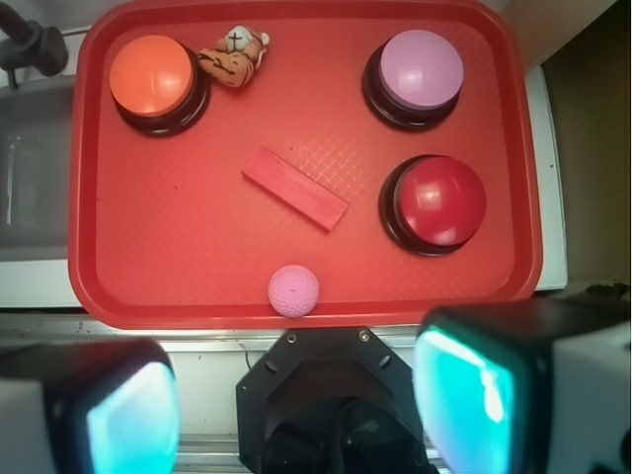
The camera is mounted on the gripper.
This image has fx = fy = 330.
Find a pink button and give the pixel. Don't guess: give 'absent' if it isn't shown.
(x=422, y=66)
Find the red tray and give the pixel. Don't guess: give 'absent' if it isn't shown.
(x=179, y=268)
